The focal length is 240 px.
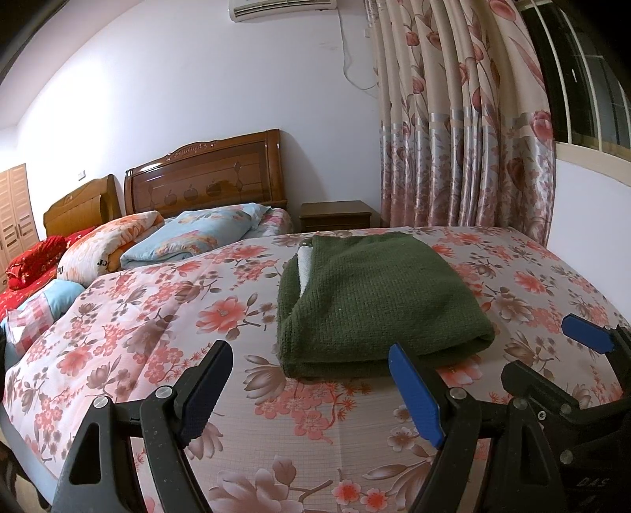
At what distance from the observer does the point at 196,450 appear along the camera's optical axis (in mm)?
151

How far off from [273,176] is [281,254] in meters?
1.357

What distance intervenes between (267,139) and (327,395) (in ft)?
5.772

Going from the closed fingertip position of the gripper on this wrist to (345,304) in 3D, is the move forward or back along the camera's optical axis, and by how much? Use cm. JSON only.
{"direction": "forward", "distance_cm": 8.8}

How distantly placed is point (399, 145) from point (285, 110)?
902 mm

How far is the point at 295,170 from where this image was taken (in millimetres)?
1703

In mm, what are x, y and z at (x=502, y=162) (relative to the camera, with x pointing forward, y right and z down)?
(486, 560, -331)

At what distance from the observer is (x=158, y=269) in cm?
47.1

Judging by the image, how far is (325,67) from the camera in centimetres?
129.9

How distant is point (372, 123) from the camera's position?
4.900 ft

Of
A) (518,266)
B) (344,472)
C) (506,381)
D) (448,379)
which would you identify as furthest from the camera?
(518,266)

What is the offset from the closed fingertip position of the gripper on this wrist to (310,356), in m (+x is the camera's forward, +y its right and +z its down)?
(0.053, 0.000, 0.029)

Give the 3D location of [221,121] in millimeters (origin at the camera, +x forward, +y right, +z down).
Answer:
(1505, -684, -1192)

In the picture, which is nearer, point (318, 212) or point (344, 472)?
point (344, 472)

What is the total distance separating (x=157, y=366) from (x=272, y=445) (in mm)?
167

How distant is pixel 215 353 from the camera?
3.77 inches

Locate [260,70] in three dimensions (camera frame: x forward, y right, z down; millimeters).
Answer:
(1311, -380, -1543)

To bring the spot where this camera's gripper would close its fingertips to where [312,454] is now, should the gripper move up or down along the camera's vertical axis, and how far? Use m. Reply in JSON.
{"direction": "down", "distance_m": 0.104}

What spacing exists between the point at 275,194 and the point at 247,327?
1.563 metres

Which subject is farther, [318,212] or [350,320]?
[318,212]

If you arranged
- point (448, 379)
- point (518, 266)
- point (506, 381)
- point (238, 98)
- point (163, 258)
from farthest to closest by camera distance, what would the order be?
1. point (238, 98)
2. point (163, 258)
3. point (518, 266)
4. point (448, 379)
5. point (506, 381)

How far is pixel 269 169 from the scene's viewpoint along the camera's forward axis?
1.618m

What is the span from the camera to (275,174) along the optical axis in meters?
1.633

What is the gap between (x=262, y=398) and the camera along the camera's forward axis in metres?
0.202

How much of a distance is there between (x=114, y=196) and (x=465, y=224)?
8.793 feet

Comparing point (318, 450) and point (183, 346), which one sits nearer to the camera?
point (318, 450)

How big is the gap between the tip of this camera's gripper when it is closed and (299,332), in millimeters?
57
